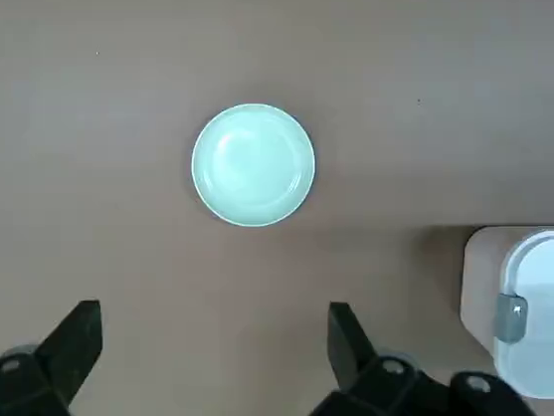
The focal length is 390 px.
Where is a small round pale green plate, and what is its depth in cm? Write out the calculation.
Position in the image: (254, 156)
Endpoints: (191, 165), (314, 165)
Size in the image = 314 - 191 = 123 px
Actual size ≈ 20.1 cm
Distance from the camera = focal length × actual size / size in the image = 390 × 20.1 / 123 = 63.7 cm
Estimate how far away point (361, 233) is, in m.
0.66
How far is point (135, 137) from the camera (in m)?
0.64
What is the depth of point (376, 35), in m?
0.63
